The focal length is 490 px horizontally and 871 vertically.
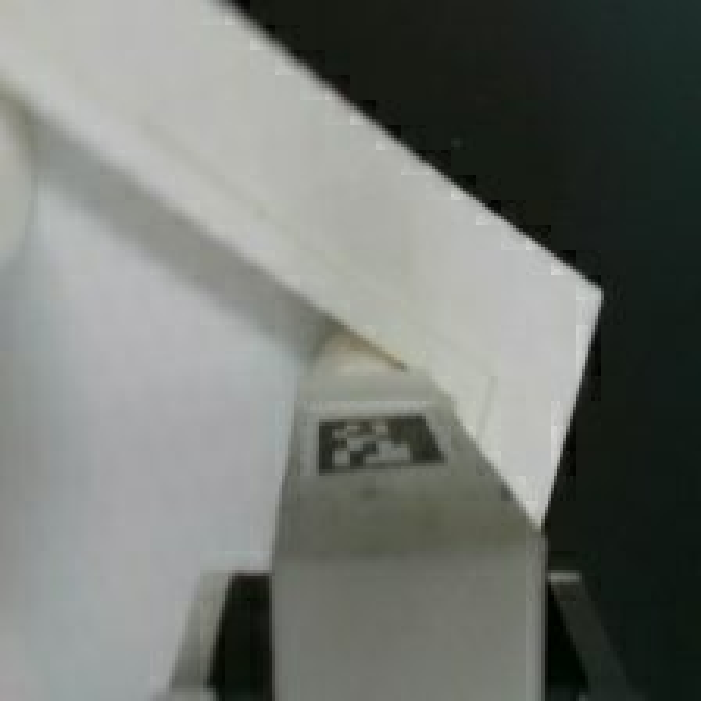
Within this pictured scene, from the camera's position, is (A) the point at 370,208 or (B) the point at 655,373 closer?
(A) the point at 370,208

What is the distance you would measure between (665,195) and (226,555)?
146mm

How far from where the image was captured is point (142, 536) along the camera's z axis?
15.3 centimetres

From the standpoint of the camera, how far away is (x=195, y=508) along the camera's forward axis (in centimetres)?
15.3

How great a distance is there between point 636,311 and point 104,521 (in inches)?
6.54

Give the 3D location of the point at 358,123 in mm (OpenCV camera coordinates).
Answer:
(1, -29, 114)

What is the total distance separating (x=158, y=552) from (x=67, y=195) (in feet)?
0.21

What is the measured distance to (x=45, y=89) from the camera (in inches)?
4.43

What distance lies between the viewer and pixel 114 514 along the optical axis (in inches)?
5.99

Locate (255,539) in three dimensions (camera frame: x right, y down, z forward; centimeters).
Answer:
(-3.1, 3.4, 15.4)

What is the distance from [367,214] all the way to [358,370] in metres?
0.02

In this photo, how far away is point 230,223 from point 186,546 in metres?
0.07

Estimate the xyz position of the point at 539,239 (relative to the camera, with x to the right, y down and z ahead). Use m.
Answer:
(0.055, -0.018, 0.147)

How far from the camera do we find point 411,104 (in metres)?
0.14

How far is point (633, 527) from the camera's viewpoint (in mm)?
159

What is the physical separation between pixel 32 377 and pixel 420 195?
0.12 metres

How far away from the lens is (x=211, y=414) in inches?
5.88

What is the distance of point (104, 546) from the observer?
0.503 feet

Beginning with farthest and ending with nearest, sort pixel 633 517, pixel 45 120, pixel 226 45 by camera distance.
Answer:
pixel 633 517, pixel 45 120, pixel 226 45

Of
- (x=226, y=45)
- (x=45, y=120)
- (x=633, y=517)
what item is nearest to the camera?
(x=226, y=45)

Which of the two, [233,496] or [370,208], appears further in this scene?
[233,496]

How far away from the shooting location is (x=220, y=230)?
4.60 inches

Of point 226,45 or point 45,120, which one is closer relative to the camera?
point 226,45
